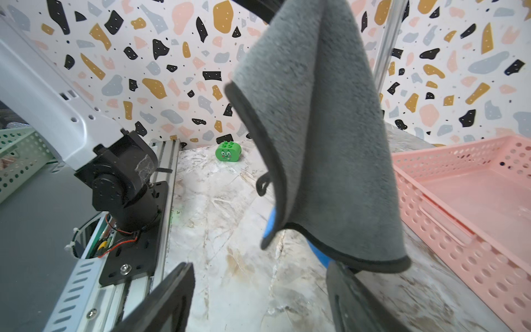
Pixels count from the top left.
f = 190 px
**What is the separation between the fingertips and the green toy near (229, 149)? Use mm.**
Around 396 millimetres, I'd say.

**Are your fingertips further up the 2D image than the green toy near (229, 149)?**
No.

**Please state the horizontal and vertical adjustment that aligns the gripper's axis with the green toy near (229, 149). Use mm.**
Shift 85 millimetres left and 90 millimetres down.

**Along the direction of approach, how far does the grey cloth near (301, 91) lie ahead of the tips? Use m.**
Approximately 0.026 metres.

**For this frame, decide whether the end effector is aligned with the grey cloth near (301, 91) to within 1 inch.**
No

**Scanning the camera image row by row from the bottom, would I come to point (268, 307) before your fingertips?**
Yes.

